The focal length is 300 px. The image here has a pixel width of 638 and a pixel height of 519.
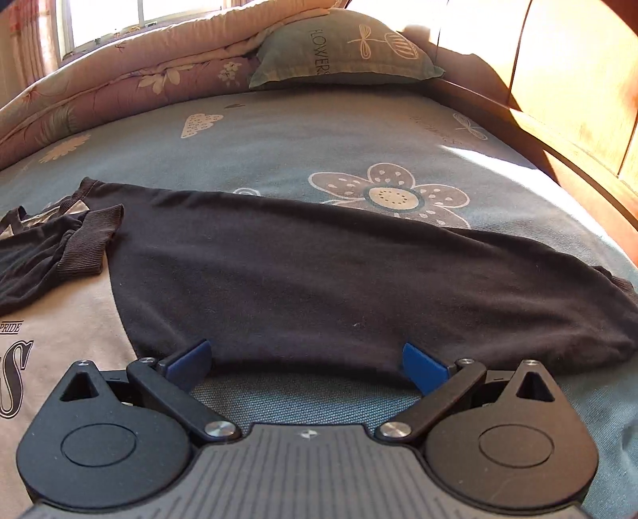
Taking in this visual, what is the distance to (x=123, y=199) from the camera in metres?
0.271

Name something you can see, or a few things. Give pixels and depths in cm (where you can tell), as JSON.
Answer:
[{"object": "green pillow", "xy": [343, 48], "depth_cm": 49.6}, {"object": "wooden headboard", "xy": [574, 80]}, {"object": "blue-grey patterned bedspread", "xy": [319, 135], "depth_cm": 37.5}, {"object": "rolled pink quilt", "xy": [131, 84], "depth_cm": 54.9}]

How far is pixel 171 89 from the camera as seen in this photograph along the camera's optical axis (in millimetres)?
575

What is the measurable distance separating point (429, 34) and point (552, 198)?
21.91 inches

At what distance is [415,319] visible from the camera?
6.22 inches

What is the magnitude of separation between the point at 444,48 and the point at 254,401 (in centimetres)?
77.0

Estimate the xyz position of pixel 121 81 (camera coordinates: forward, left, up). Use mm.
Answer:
(543, 498, 511)

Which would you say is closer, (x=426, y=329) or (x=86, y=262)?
(x=426, y=329)

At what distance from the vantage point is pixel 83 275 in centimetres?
18.6

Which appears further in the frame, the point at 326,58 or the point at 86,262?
the point at 326,58

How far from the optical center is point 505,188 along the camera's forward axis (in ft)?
0.947

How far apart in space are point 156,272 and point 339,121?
364 mm

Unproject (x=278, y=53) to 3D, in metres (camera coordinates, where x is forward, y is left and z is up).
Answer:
(0.502, 0.066, 0.470)

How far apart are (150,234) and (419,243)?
215 mm

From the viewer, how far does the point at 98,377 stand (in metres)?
0.066

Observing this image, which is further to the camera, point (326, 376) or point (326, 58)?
point (326, 58)

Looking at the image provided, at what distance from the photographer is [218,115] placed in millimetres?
465

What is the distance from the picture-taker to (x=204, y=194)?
10.10 inches
